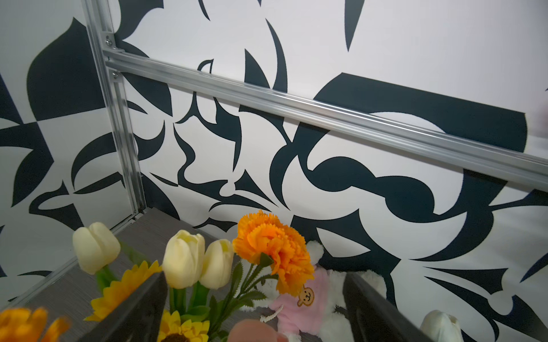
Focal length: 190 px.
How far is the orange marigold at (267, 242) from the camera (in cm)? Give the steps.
Physical size: about 7.4 cm
Opposite edges: (241, 219), (307, 279)
Size in pixels = sqrt((307 - 241)^2 + (279 - 219)^2) = 89 px
Depth = focal length * physical size / size in pixels = 190 * 7.4 / 89 = 15.8 cm
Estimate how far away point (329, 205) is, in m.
0.41
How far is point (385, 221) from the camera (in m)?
0.37
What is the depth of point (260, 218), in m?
0.18
